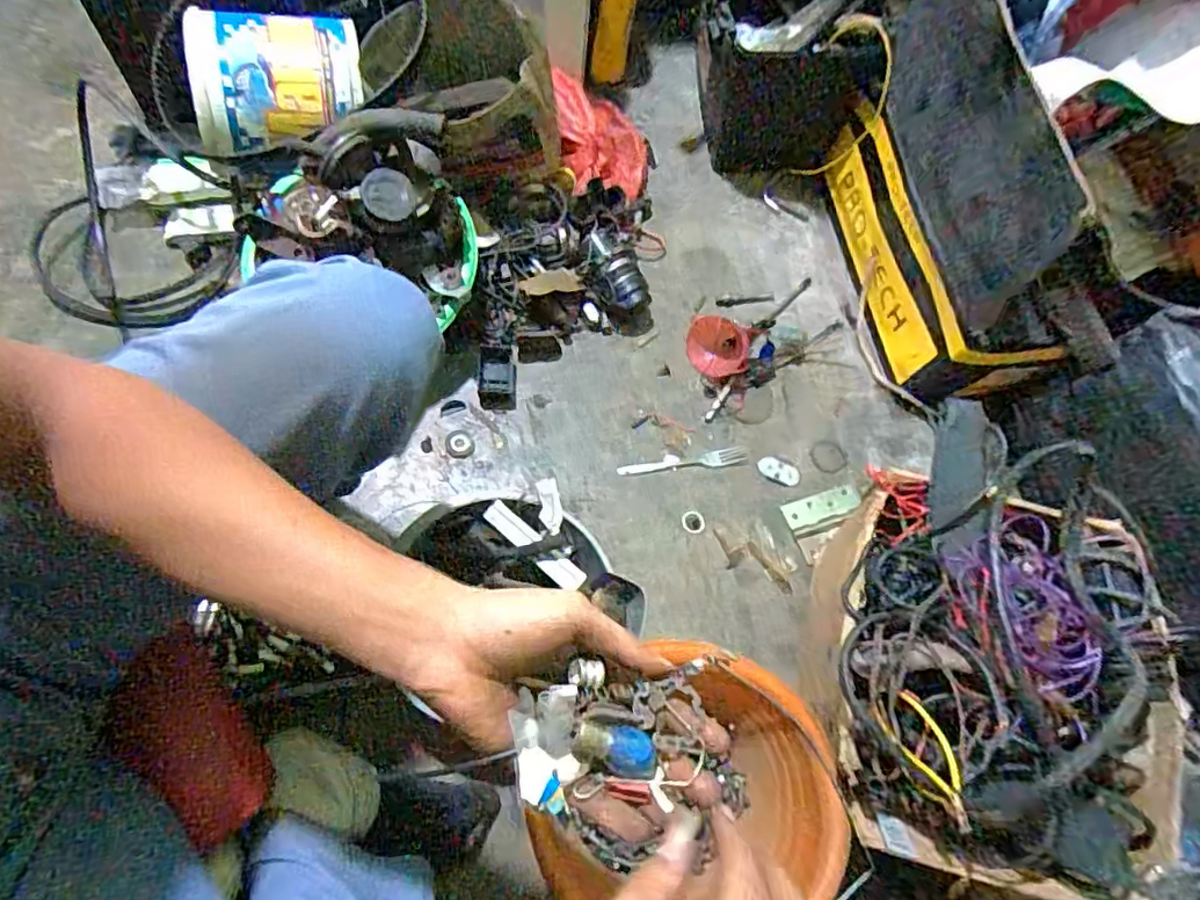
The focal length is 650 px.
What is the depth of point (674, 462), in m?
0.821
